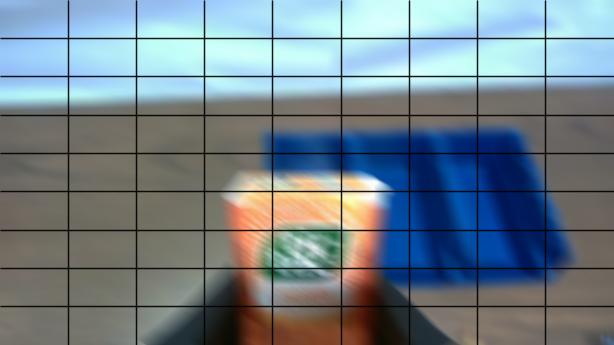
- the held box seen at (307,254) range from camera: 7.6 cm.
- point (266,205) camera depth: 7.3 cm.
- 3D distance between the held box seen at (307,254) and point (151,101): 47.3 cm.
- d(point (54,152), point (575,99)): 78.8 cm.
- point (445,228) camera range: 33.7 cm.
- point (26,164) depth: 41.6 cm.
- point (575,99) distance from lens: 49.4 cm.
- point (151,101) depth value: 46.9 cm.
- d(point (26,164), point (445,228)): 53.9 cm.
